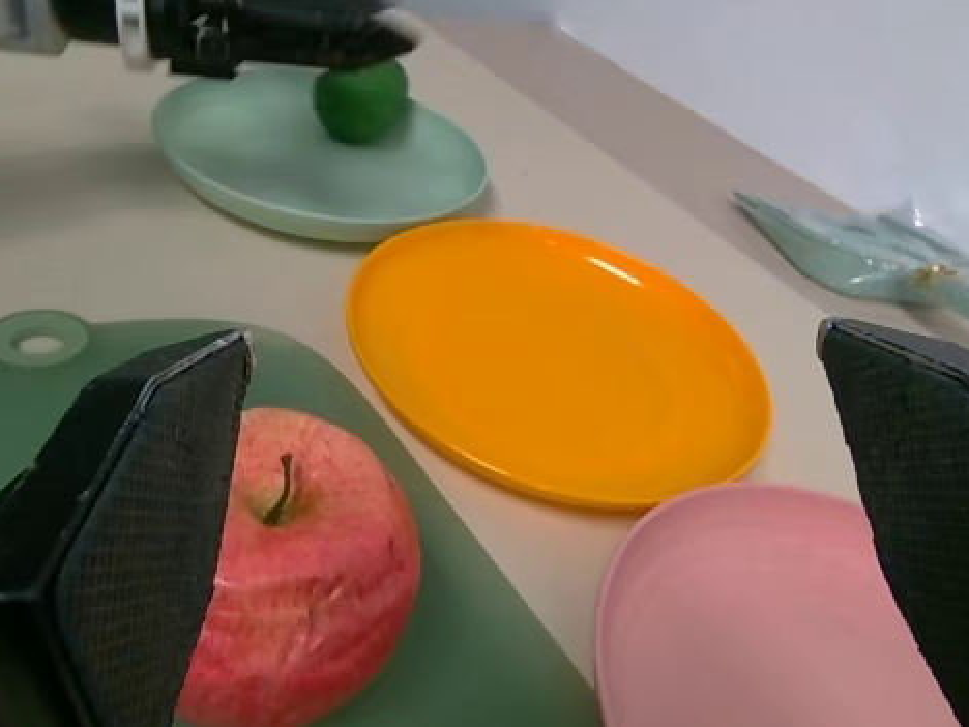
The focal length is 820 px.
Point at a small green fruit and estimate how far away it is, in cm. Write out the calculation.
Location: (361, 98)
Opposite edges: (316, 112), (408, 98)
Span in the image = sqrt((408 - 316)^2 + (112 - 98)^2) = 93 px
Physical span: about 5.8 cm
Distance = focal length * physical span / span in the image = 820 * 5.8 / 93 = 51.1 cm
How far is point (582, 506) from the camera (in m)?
0.314
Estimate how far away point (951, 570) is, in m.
0.075
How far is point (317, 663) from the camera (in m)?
0.188
